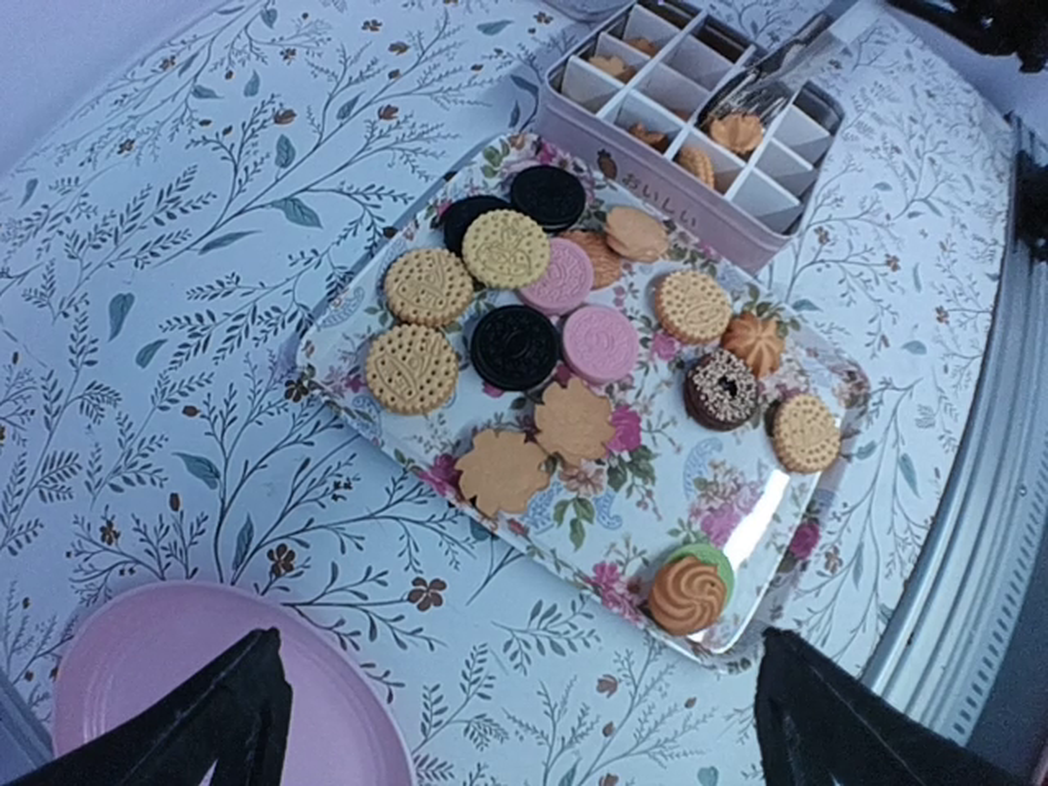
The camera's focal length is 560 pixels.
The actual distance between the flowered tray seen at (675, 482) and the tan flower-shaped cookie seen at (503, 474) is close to 95 mm.
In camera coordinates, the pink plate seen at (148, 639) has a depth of 219 mm.
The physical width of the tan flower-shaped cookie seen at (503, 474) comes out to 36 mm.
